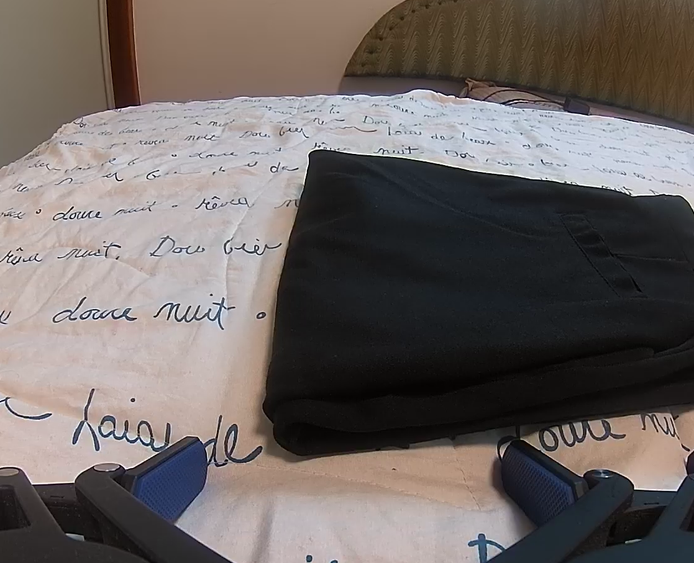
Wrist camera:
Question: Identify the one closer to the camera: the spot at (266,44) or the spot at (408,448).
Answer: Closer: the spot at (408,448)

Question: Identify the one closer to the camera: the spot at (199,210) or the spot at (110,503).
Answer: Closer: the spot at (110,503)

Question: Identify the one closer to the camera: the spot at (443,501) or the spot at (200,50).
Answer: Closer: the spot at (443,501)

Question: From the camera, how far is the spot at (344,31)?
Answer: Around 141.7 cm.

